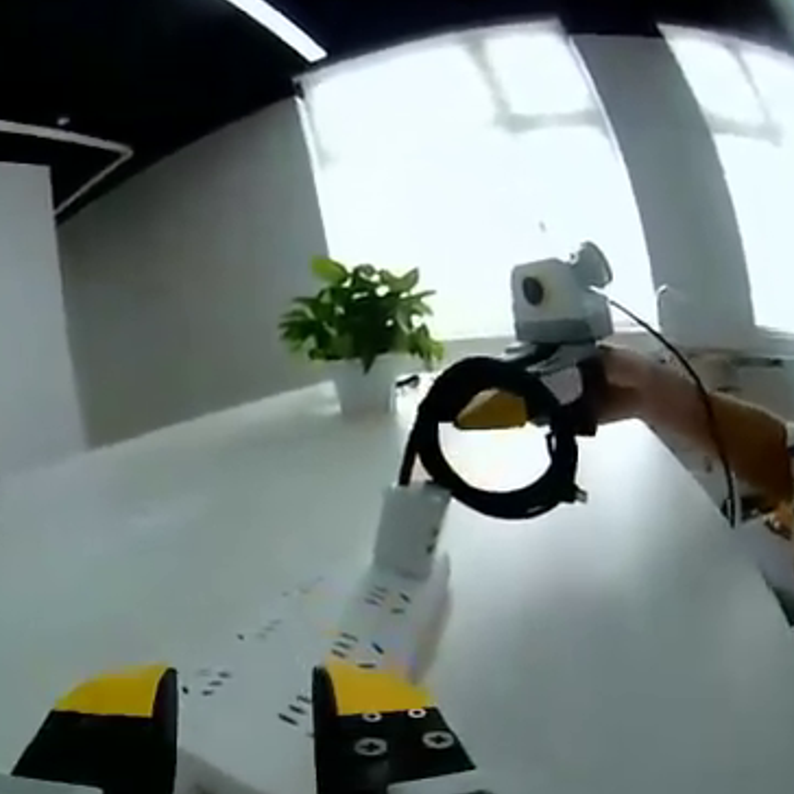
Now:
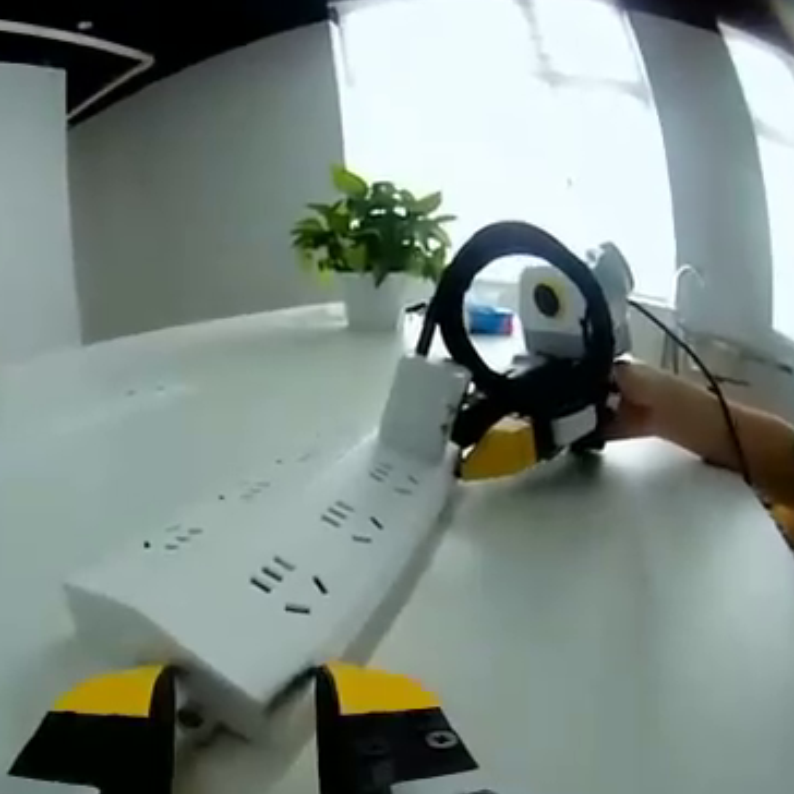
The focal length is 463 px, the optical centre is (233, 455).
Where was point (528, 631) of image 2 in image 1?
[500, 716]
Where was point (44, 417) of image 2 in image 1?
[61, 538]
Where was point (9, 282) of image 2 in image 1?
[10, 382]
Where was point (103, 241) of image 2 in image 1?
[99, 336]
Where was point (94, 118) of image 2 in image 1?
[81, 214]
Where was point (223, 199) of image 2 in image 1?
[212, 288]
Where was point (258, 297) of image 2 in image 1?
[254, 383]
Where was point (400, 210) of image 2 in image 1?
[381, 290]
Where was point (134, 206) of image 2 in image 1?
[126, 300]
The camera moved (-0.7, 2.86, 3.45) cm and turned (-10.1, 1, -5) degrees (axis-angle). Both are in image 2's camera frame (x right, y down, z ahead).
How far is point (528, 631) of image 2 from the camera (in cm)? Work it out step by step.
Match in image 1: (500, 716)
Lens distortion: too large to triangulate
Depth ~ 14.0 cm
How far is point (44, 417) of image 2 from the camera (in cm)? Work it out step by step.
Match in image 1: (61, 538)
Lens distortion: too large to triangulate
Depth ~ 45.1 cm
